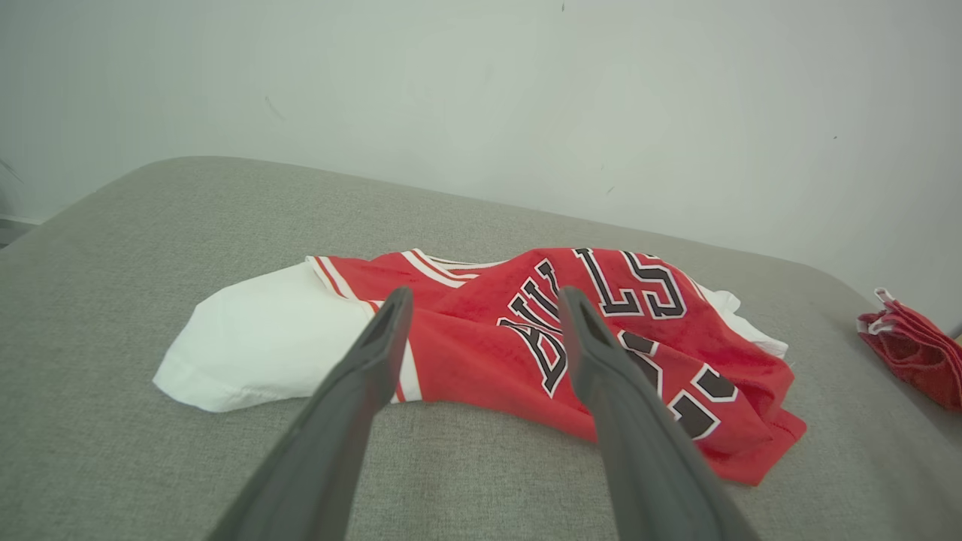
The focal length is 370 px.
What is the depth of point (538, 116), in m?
0.583
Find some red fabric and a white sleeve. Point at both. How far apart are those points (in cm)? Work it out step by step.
Red fabric: at (482, 370), depth ≈ 20.7 cm
White sleeve: at (272, 331), depth ≈ 19.6 cm
Gap across the image ≈ 11.5 cm
Depth gap = 20.7 − 19.6 = 1.1 cm
Distance = √(gap across the image² + depth gap²) = √(11.5² + 1.1²) = 11.6 cm
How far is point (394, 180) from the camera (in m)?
0.625
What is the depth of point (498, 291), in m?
0.259
